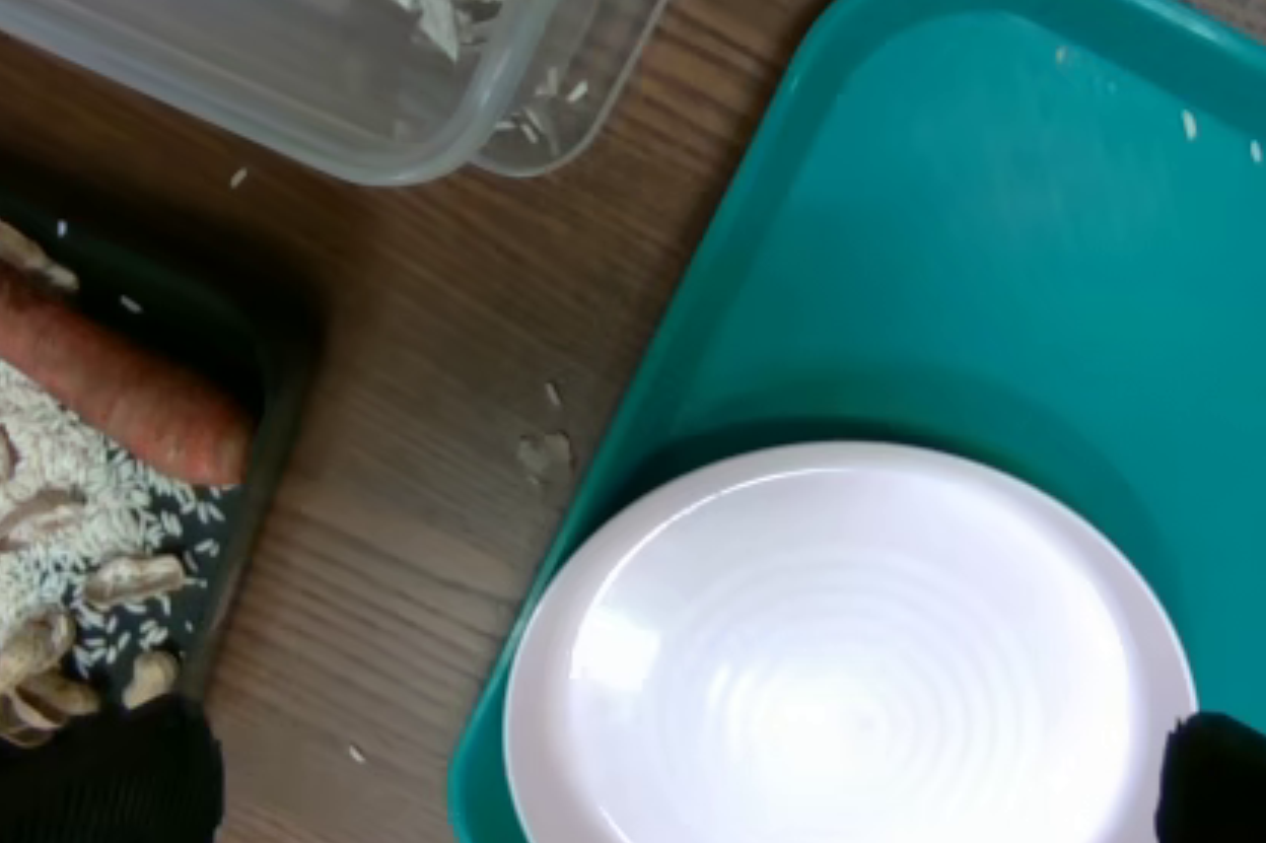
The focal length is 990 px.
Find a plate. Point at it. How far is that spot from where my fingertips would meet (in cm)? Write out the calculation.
Where the fingertips would meet: at (684, 751), depth ≈ 9.5 cm
Plate: at (850, 689), depth ≈ 28.5 cm
Forward = object depth − fingertip depth = 28.5 − 9.5 = 19.0 cm
Right of the fingertips ≈ 4.6 cm
Down from the fingertips ≈ 4.9 cm
Distance = √(forward² + right² + down²) = √(19.0² + 4.6² + 4.9²) = 20.2 cm
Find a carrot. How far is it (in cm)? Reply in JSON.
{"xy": [132, 394], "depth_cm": 24.8}
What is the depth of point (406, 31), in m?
0.24
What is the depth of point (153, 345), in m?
0.27
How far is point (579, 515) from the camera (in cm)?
26.7
